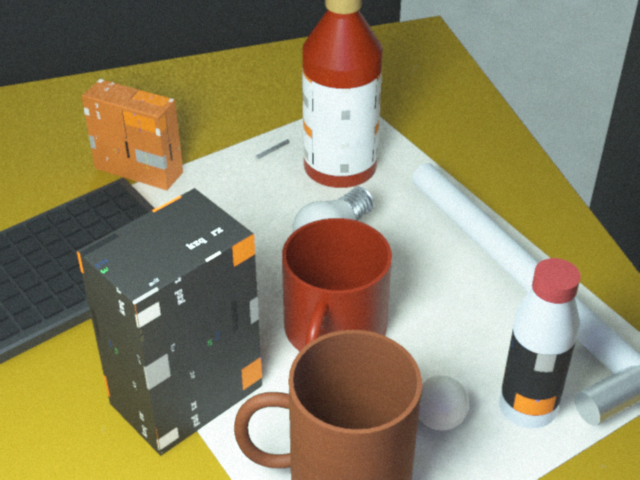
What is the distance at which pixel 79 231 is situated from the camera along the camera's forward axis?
0.889 metres

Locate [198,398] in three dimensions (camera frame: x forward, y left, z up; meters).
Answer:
(0.729, 0.086, -0.112)

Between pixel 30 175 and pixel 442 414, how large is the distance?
0.471 m

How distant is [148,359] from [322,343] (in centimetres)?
11.3

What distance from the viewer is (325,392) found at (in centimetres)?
70.6

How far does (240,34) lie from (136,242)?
68.0 cm

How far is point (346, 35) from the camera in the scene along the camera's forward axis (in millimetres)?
863

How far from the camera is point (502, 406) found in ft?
2.497

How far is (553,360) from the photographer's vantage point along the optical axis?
703 mm

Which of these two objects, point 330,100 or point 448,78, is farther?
point 448,78

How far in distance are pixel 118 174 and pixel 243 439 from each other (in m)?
0.374

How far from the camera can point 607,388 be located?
0.748 m

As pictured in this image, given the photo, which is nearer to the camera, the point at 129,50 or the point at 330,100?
the point at 330,100

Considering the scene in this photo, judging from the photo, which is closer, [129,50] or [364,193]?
[364,193]

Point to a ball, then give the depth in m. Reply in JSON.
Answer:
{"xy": [443, 402], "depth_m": 0.726}

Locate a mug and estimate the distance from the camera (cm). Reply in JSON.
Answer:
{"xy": [345, 398], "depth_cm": 71.7}

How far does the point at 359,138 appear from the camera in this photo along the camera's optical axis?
0.922 meters

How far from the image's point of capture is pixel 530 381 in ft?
2.362

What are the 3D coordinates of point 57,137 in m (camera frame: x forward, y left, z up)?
(1.014, 0.258, 0.101)
